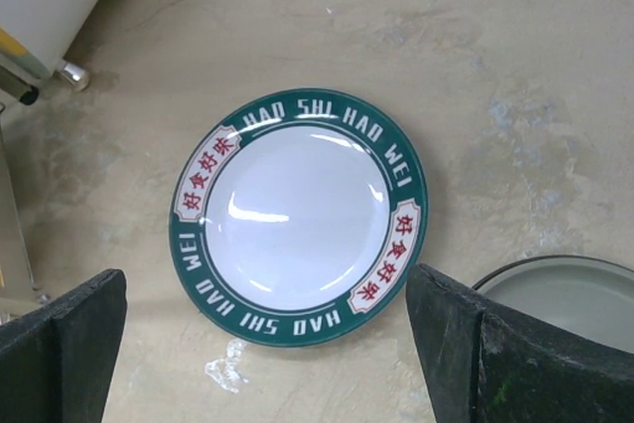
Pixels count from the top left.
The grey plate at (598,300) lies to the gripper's right.
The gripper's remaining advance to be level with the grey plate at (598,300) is 6.0 centimetres.
